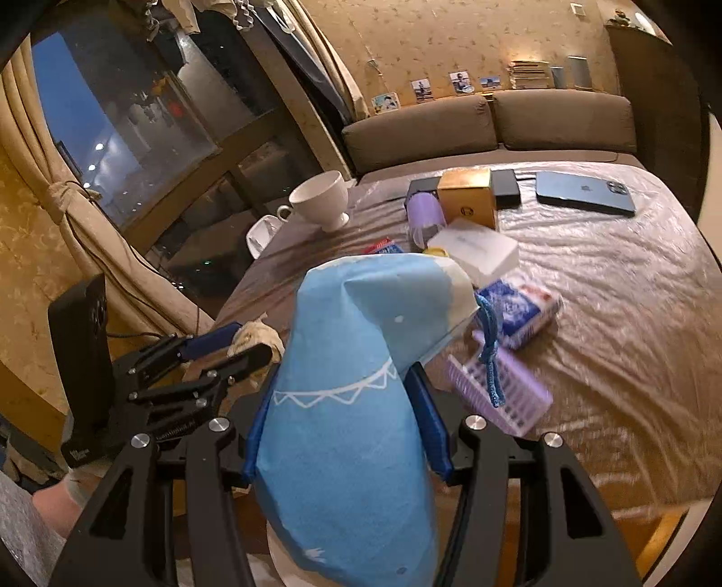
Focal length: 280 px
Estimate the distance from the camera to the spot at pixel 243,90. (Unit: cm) Around 126.9 cm
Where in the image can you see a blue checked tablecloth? This image doesn't seem to have a blue checked tablecloth in it.
